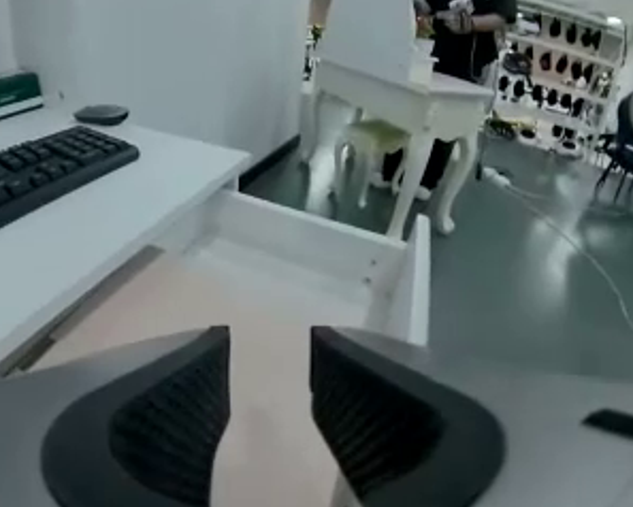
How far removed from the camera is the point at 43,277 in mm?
200

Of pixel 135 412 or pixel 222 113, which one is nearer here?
pixel 135 412

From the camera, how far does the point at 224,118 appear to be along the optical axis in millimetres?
1335

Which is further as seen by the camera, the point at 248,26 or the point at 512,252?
the point at 512,252

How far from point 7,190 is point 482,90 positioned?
5.246 feet

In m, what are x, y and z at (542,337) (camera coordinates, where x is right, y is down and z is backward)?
(0.973, 0.401, -1.314)

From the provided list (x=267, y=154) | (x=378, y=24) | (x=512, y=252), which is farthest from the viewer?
(x=267, y=154)

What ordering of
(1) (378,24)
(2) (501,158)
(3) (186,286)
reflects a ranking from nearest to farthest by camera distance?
(3) (186,286)
(1) (378,24)
(2) (501,158)

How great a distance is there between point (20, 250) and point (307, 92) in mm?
2416

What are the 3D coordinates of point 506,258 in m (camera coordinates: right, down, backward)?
(1.030, 0.065, -1.695)

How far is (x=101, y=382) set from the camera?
6.9 centimetres

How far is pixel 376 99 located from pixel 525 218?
1.414m

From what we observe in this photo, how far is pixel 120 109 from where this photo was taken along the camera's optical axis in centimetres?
45.3

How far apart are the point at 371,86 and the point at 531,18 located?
3.123m

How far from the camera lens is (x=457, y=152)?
1.504 m

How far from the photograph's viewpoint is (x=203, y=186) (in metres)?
0.338

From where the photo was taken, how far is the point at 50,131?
401mm

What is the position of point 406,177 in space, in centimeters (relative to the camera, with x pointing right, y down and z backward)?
(39.3, -31.5, -136.1)

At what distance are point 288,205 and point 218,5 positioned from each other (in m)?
1.094

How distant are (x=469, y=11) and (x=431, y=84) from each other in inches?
18.92

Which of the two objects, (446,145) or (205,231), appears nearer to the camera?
(205,231)

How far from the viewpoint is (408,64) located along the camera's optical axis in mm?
1109

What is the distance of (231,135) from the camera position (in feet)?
4.758
